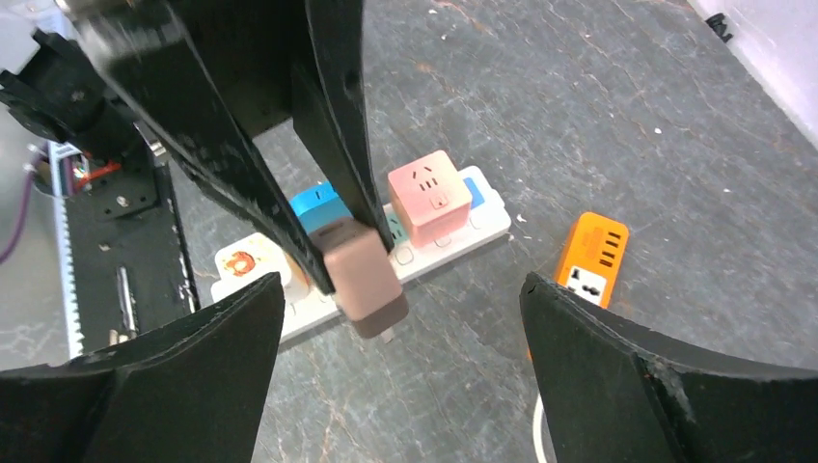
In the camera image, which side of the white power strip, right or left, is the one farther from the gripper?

left

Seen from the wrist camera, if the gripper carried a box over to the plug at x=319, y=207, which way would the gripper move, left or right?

left

